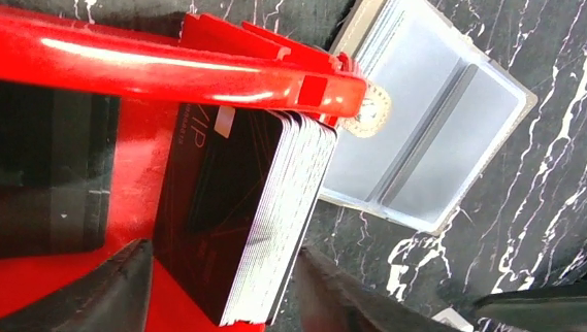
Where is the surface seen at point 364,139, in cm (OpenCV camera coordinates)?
(3.3, -1.2, 22.4)

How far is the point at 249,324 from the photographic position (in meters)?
0.169

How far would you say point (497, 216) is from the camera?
36.2cm

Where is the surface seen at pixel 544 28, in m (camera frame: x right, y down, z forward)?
(0.140, -0.077, 0.280)

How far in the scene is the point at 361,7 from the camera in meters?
0.196

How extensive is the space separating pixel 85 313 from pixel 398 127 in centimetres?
18.4

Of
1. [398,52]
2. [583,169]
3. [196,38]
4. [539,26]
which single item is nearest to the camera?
[196,38]

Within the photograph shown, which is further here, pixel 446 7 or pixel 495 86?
pixel 495 86

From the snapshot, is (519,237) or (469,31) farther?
(519,237)

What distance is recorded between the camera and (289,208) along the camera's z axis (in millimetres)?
145

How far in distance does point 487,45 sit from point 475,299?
249 millimetres

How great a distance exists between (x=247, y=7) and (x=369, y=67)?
0.062m

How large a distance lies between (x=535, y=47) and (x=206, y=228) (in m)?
0.229

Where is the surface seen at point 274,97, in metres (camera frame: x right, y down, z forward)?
(-0.004, -0.015, 0.101)

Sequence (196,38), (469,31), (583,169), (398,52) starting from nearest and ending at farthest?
(196,38)
(398,52)
(469,31)
(583,169)

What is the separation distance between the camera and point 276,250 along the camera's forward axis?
152mm

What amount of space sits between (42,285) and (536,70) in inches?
11.65

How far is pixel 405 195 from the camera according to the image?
0.863ft

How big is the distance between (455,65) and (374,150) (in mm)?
56

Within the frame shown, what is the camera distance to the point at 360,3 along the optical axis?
195mm

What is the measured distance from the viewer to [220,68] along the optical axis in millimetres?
91

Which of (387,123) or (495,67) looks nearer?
(387,123)

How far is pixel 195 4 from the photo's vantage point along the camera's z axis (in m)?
0.162
